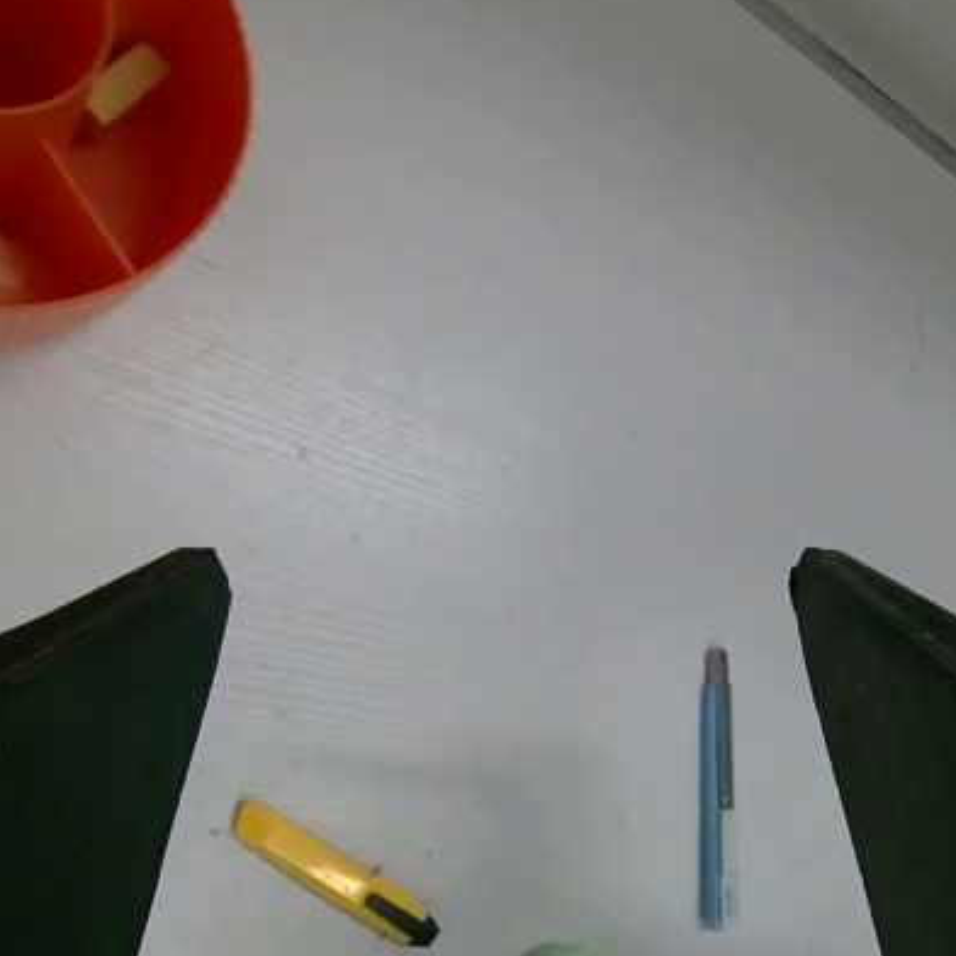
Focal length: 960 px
If the image were cropped to keep only x >= width / 2, would the orange cup be cut out?
yes
Seen from the wrist camera, if a straight sideways move brings the gripper against the orange cup, which side of the orange cup, left or right, gets touched?
right
